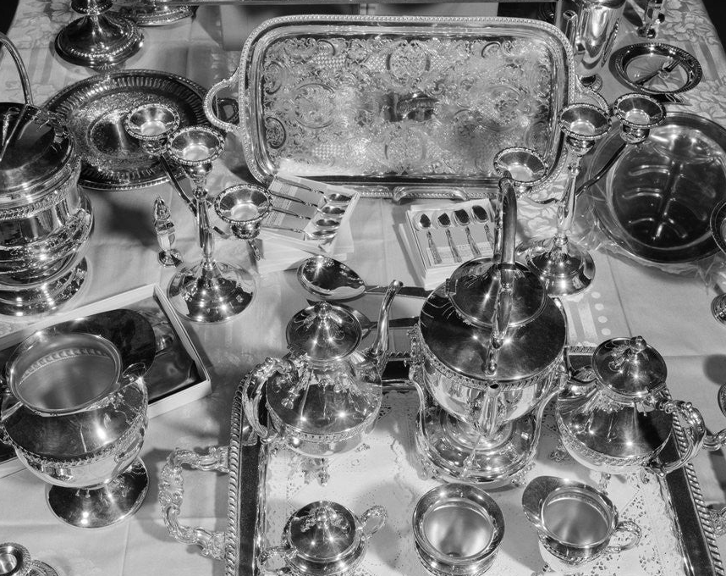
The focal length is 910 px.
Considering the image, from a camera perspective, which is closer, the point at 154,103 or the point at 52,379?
the point at 52,379

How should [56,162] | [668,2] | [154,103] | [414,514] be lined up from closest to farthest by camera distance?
[414,514], [56,162], [154,103], [668,2]

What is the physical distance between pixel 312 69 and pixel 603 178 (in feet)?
1.67

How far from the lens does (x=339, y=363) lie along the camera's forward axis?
103cm

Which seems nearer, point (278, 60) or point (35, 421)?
point (35, 421)

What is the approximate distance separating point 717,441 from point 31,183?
3.05ft

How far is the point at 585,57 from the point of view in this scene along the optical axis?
1.63 meters

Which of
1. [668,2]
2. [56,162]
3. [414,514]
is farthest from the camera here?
[668,2]

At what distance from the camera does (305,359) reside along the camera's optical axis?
3.35 ft

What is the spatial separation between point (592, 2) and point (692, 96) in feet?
0.92

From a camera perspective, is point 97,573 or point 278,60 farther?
point 278,60

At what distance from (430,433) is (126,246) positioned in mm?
616

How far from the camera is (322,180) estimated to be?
1.49 meters

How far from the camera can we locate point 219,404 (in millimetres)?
1231

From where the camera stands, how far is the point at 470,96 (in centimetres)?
143

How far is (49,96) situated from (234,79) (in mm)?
461

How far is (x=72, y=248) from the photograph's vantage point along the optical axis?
51.4 inches

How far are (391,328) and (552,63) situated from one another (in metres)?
0.50

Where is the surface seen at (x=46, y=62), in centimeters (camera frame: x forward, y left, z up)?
(175, 60, 43)

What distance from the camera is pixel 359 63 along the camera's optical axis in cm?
141

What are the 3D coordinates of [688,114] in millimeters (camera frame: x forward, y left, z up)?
(1527, -548, 291)

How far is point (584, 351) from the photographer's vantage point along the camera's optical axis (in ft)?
4.10

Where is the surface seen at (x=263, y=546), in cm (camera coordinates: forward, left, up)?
(105, 12, -30)
